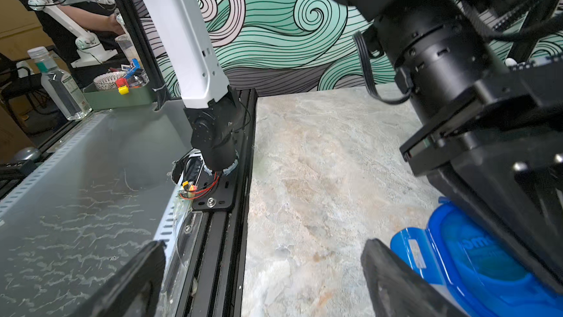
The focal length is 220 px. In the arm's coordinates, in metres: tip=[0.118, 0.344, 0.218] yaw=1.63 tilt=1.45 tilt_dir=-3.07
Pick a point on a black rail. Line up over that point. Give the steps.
Black rail: at (221, 237)
Where the gripper would land: below the image
Gap right in the image: about -0.079 m
Gap up in the image: about 0.138 m
Image right, in the arm's axes = (cos(yaw), sin(yaw)) = (cos(1.63), sin(1.63)) = (-0.059, 0.998)
Image up, in the arm's axes = (-sin(yaw), cos(yaw)) = (-0.998, -0.059)
Move = gap right * image right + gap up * image up = -0.079 * (-0.059, 0.998) + 0.138 * (-0.998, -0.059) = (-0.133, -0.087) m
New position = tip + move = (0.118, 0.344) + (-0.133, -0.087) = (-0.015, 0.257) m
Length of the move = sqrt((-0.133)^2 + (-0.087)^2) = 0.159 m
Lined up already (within 0.02 m)? 0.159 >= 0.02, so no
